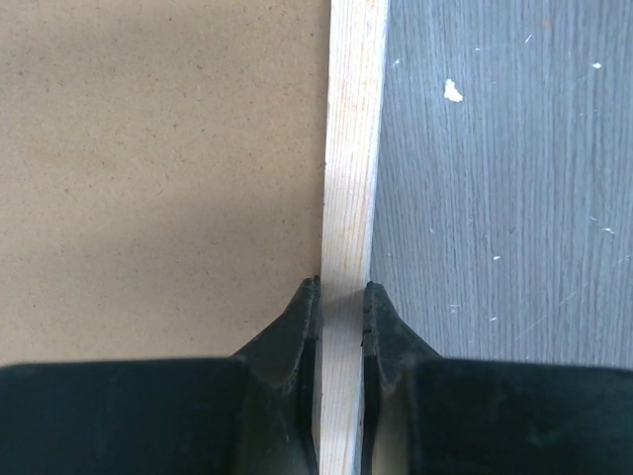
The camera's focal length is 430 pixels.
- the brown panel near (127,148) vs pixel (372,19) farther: the brown panel near (127,148)
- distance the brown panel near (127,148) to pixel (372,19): 113 millimeters
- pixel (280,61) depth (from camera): 171 millimeters
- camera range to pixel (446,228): 201 millimeters
